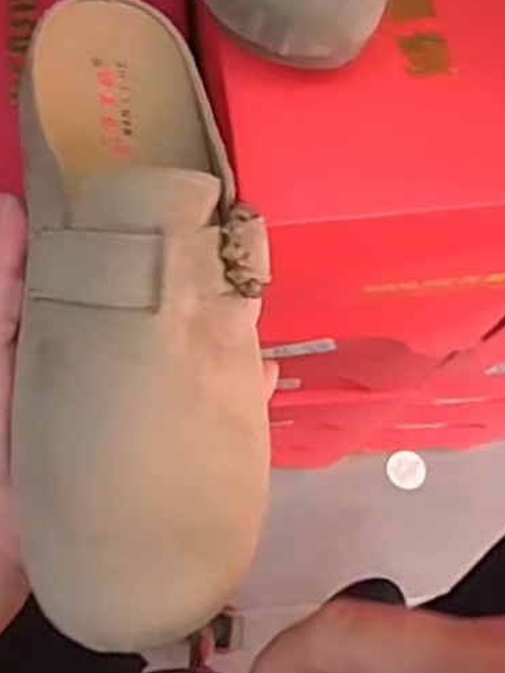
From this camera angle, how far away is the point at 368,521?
1032 millimetres

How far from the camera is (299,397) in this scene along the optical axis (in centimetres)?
69.5

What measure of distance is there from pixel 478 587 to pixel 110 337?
17.41 inches

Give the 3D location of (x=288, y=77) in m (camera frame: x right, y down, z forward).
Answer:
(0.015, -0.118, 0.378)

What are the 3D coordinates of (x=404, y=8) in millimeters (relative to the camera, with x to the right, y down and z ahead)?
(71, -156, 403)

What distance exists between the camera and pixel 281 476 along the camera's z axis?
102.1 centimetres

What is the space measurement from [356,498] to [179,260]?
82.8 cm

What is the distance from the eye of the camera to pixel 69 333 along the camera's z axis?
24.5cm

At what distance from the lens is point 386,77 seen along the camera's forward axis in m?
0.39

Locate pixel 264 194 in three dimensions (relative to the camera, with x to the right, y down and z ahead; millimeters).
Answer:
(4, -63, 369)

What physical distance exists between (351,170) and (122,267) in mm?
173

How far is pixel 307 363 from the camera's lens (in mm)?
662

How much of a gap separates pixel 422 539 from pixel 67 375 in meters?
0.87

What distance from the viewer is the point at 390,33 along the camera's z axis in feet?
1.29

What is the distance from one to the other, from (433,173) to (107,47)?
0.515 ft

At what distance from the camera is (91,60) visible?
306 millimetres

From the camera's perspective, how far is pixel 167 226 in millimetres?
235
